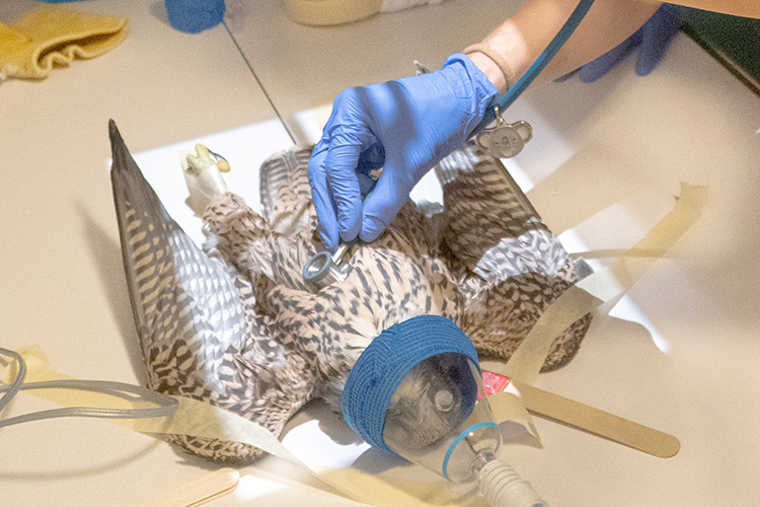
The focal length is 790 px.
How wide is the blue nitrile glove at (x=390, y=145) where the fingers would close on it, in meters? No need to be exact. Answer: 0.08
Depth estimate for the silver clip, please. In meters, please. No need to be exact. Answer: 0.54
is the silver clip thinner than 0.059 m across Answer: yes
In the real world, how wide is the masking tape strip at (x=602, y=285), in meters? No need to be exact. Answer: 0.02
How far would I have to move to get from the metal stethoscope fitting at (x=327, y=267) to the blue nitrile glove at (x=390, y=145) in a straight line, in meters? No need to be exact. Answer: 0.10
